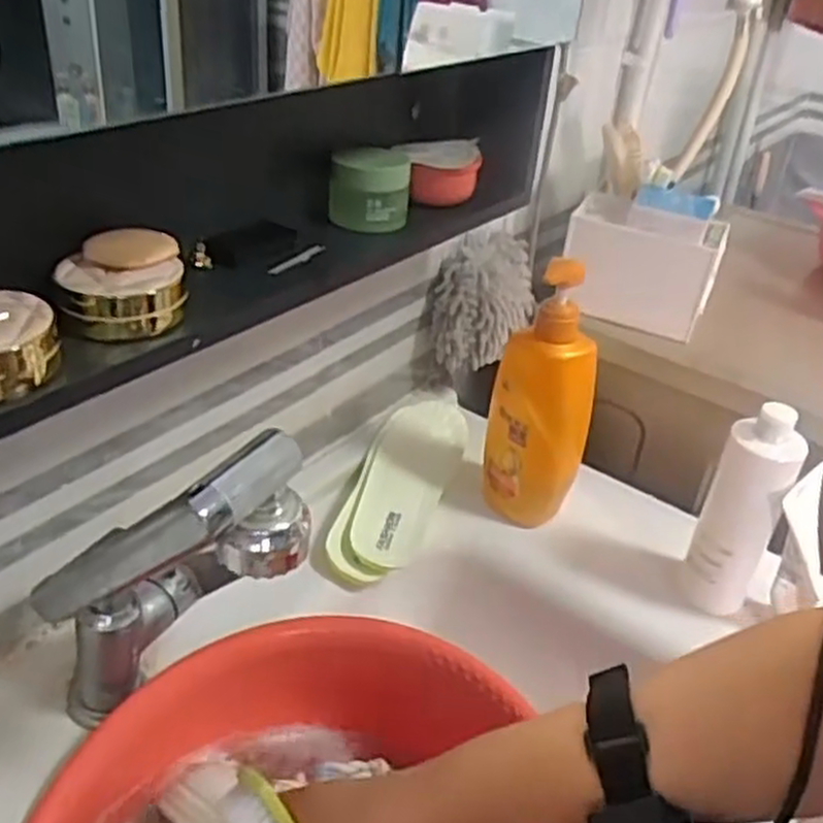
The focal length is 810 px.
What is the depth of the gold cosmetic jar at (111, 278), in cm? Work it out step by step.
Edge pixels: (53, 285), (185, 285)
Actual size: about 7.7 cm
Size in pixels = 185 - 53 = 132 px
Depth = focal length * actual size / size in pixels = 810 * 7.7 / 132 = 47.2 cm
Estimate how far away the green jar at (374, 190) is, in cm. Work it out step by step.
Edge pixels: (369, 147), (369, 233)
Actual size: about 6.7 cm
Size in pixels = 233 - 147 = 86 px
Depth = focal length * actual size / size in pixels = 810 * 6.7 / 86 = 63.1 cm
